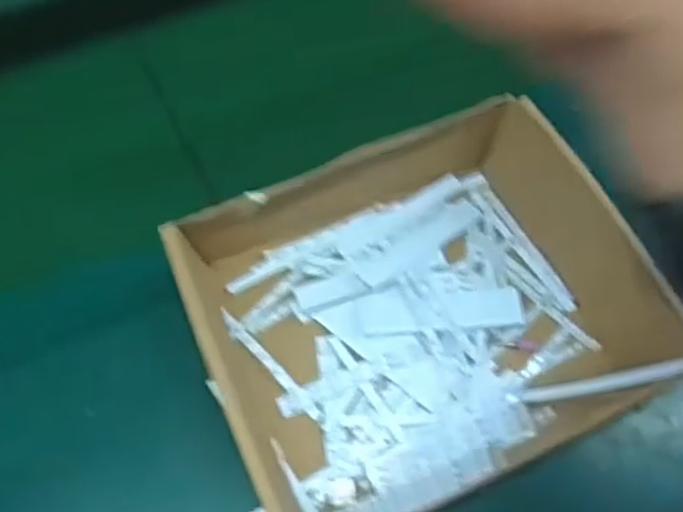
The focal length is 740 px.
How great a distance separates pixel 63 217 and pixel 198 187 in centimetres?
9.5

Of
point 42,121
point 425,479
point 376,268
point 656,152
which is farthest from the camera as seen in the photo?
point 42,121

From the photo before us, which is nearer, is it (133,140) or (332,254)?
(332,254)

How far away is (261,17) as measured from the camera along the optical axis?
1.658 ft

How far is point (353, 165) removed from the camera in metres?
0.398

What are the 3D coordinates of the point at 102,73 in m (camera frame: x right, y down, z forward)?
(-0.168, -0.128, 0.507)

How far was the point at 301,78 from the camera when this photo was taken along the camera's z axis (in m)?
0.511

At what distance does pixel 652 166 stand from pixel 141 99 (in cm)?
39.5

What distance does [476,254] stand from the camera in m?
0.434

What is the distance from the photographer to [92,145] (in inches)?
19.93

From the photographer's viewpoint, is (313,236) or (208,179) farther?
(208,179)

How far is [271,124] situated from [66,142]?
14.3 centimetres

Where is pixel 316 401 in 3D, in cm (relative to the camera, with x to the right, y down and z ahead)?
(-1.3, 7.7, 38.8)

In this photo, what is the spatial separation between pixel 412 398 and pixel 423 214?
4.39 inches

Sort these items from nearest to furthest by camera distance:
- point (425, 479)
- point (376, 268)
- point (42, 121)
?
point (425, 479), point (376, 268), point (42, 121)

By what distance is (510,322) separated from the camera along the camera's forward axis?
0.410 metres

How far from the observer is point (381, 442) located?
37.9 cm

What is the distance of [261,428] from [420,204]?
16.2 centimetres

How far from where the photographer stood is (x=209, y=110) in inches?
20.33

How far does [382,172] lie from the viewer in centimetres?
41.3

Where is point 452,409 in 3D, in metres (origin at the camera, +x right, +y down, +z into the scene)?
(0.057, 0.080, 0.387)

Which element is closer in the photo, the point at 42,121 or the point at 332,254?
the point at 332,254

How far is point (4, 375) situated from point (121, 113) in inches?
7.60
